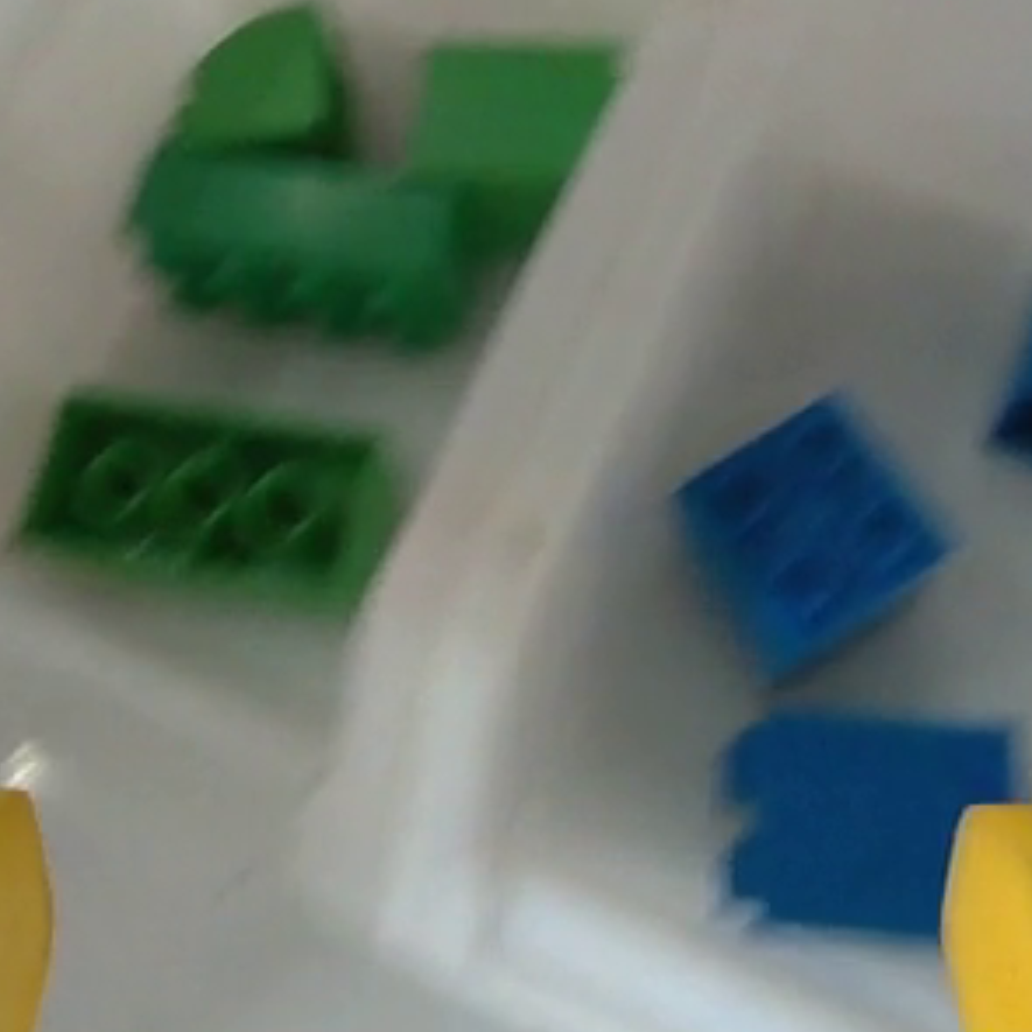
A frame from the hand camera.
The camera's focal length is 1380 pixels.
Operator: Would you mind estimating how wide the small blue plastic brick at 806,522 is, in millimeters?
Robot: I'd estimate 33 mm.
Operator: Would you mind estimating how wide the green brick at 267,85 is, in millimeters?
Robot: I'd estimate 31 mm.
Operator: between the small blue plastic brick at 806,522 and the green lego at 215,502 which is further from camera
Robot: The green lego, it's more distant.
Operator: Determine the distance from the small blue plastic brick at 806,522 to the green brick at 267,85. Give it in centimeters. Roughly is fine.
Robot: My estimate is 14 cm.
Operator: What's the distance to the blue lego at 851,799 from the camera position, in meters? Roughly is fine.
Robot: Approximately 0.20 m.
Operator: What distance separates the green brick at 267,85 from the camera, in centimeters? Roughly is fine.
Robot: Estimated at 27 cm.
